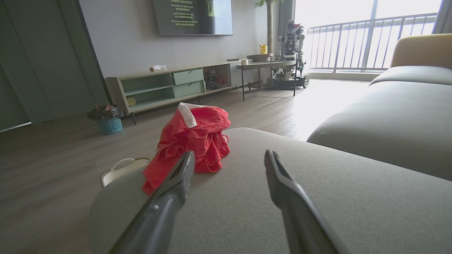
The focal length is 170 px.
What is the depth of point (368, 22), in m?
2.80
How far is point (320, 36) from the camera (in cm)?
335.5
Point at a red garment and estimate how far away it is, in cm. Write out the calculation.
Position in the image: (200, 138)
Endpoints: (160, 140), (220, 168)
Apparent size = sqrt((220 - 160)**2 + (168 - 140)**2) = 66 px
Real size ~ 14.8 cm
Distance = focal length * real size / apparent size = 170 * 14.8 / 66 = 38.1 cm
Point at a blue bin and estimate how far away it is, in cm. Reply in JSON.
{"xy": [110, 126], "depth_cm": 172.1}
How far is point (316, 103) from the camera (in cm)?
203.6
